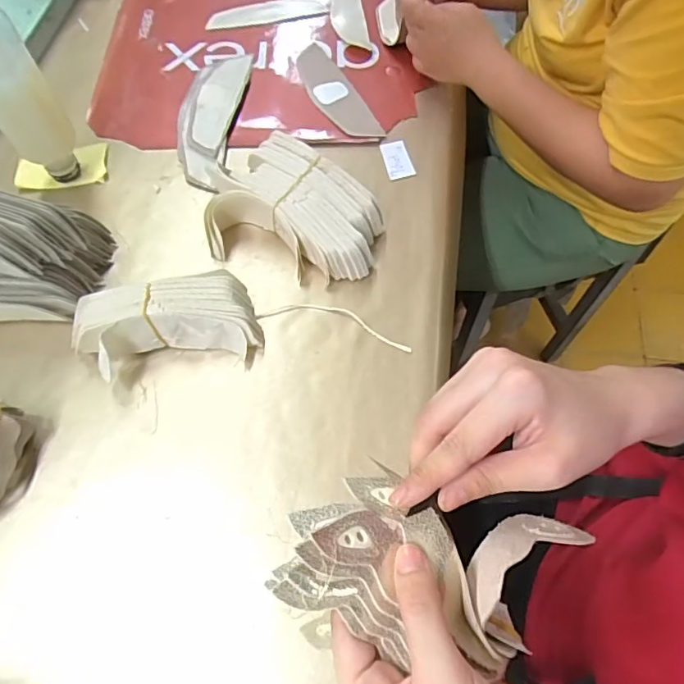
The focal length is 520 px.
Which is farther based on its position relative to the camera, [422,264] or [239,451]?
[422,264]

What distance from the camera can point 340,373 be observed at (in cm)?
46.2

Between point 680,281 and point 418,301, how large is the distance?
1.137 m

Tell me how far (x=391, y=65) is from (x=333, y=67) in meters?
0.071

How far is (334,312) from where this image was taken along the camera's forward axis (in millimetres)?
489

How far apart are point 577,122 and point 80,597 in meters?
0.613

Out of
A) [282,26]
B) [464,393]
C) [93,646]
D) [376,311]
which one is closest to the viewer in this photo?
[464,393]

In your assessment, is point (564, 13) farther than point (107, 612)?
Yes

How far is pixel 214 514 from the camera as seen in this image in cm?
41.9

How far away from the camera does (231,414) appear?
1.471 feet

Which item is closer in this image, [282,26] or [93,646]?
[93,646]

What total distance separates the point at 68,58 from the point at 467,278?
1.935 feet

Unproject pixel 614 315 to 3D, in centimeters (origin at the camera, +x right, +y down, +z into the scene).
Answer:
(67.5, -6.6, 129.5)

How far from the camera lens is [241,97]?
59.4cm

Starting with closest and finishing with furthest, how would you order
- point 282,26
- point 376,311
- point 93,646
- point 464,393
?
point 464,393 → point 93,646 → point 376,311 → point 282,26

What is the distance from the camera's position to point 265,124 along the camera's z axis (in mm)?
594

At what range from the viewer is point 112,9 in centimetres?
69.7

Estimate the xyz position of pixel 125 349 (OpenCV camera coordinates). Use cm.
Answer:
(-19.0, 0.7, 45.7)

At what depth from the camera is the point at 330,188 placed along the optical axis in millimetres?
501

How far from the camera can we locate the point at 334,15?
681 millimetres

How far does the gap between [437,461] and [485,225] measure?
486 mm

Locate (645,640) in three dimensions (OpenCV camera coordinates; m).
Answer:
(0.149, 0.146, 0.256)

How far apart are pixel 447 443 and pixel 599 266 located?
0.575 meters
